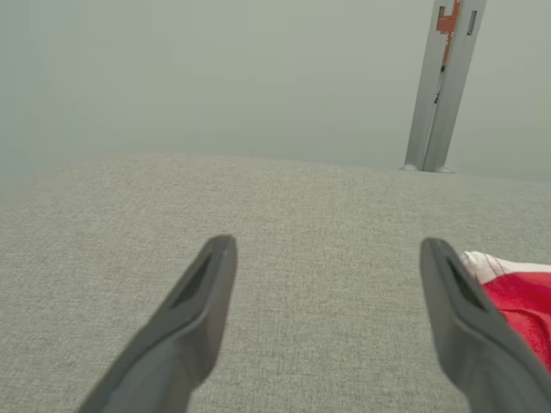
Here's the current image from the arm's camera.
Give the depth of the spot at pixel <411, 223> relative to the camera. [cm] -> About 35.4 cm
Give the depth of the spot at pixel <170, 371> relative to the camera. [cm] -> About 7.3 cm
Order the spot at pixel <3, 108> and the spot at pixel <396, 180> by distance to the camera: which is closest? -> The spot at pixel <396, 180>
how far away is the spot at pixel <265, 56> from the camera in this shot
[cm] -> About 72.3 cm
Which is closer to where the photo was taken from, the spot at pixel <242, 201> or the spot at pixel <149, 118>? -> The spot at pixel <242, 201>
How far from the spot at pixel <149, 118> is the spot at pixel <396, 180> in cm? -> About 50.4 cm
